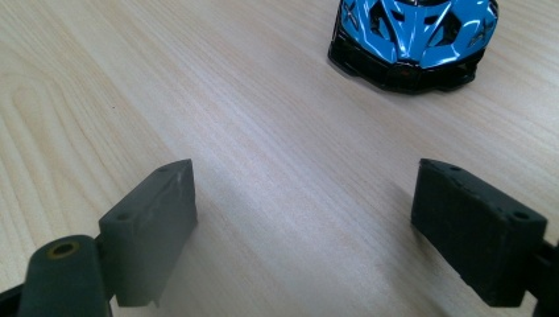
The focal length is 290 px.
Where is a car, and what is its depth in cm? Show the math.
Location: (408, 44)
Opposite edges: (330, 46), (485, 46)
Apparent span = 485 - 330 = 155 px
True span ~ 6.4 cm
Depth = focal length * true span / apparent span = 290 * 6.4 / 155 = 12.0 cm
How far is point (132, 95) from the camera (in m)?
0.132
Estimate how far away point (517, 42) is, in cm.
14.7
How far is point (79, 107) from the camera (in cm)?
12.9
